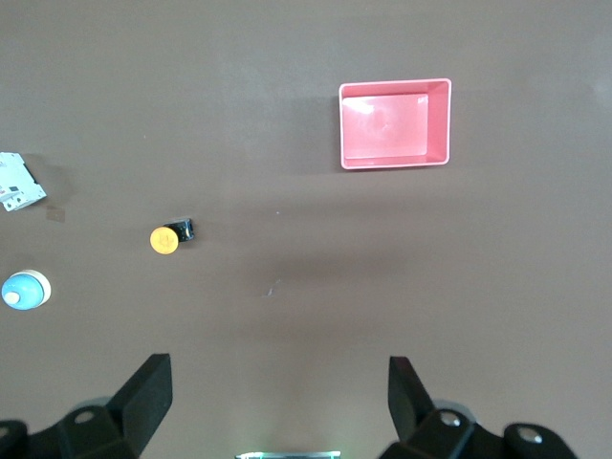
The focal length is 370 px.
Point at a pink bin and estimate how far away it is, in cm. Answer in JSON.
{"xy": [394, 121], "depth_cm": 54.9}
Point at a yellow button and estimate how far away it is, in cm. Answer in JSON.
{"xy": [164, 239], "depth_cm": 51.3}
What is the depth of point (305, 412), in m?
0.67
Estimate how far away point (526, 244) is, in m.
0.59
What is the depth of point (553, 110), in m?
0.55
